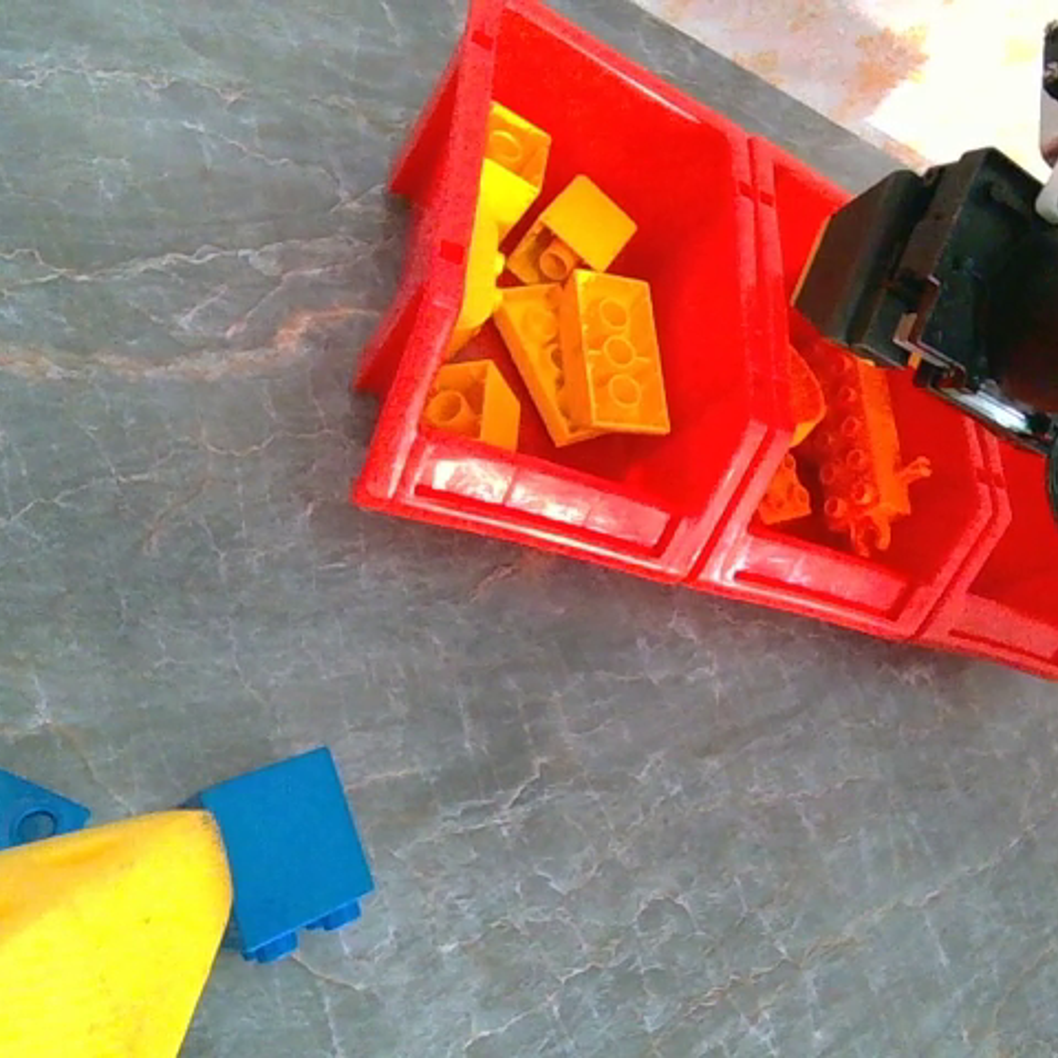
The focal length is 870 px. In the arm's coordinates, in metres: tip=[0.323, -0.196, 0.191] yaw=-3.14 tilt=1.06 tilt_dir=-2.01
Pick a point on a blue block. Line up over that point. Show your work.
Blue block: at (283, 816)
Where the gripper would land: (273, 907)
Offset right in the picture ≈ -0.001 m
Offset up in the picture ≈ 0.021 m
Picture right, in the arm's axes = (cos(yaw), sin(yaw)) = (cos(-3.14), sin(-3.14)) = (-1.000, -0.002)
Picture up, in the arm's axes = (-sin(yaw), cos(yaw)) = (0.002, -1.000)
Move = offset right · picture right + offset up · picture up = -0.001 · (-1.000, -0.002) + 0.021 · (0.002, -1.000) = (0.001, -0.021) m
Target = tip + move = (0.323, -0.196) + (0.001, -0.021) = (0.324, -0.217) m
Length of the move = √(0.001² + (-0.021)²) = 0.021 m
Lined up before the move (within 0.02 m)? 0.021 ≥ 0.02, so no
